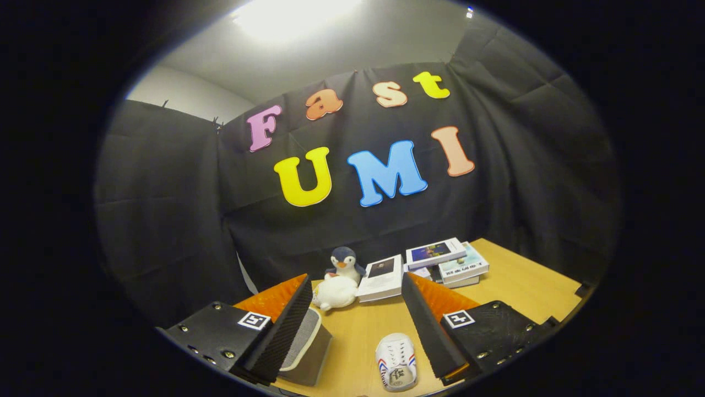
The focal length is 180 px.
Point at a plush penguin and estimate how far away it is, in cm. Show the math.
Position in the image: (343, 258)
Endpoints: (331, 262), (363, 268)
Span in pixels = √((363 − 331)² + (268 − 262)²) = 33 px
Real span ≈ 13.4 cm
Depth = focal length × real span / span in pixels = 180 × 13.4 / 33 = 73.1 cm
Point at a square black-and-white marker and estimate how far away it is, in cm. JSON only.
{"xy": [255, 320], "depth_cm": 6.1}
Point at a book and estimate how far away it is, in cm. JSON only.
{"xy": [437, 252], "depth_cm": 64.3}
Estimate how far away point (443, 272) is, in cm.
52.8
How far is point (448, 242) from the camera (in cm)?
69.5
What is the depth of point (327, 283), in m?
0.600
